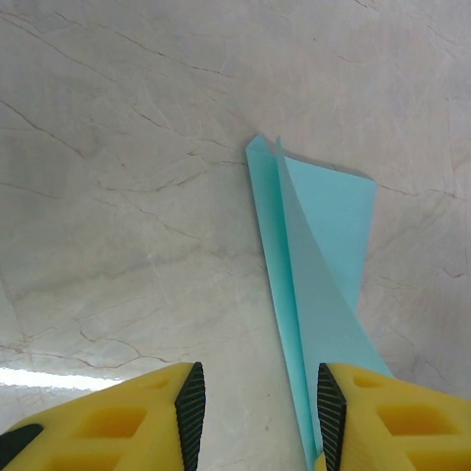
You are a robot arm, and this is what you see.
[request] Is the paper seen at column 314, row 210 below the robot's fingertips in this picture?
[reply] No
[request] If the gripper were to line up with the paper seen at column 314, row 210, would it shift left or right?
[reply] Right
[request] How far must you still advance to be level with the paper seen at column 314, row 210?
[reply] Around 100 mm
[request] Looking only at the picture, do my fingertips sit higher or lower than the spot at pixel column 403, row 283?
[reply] Lower
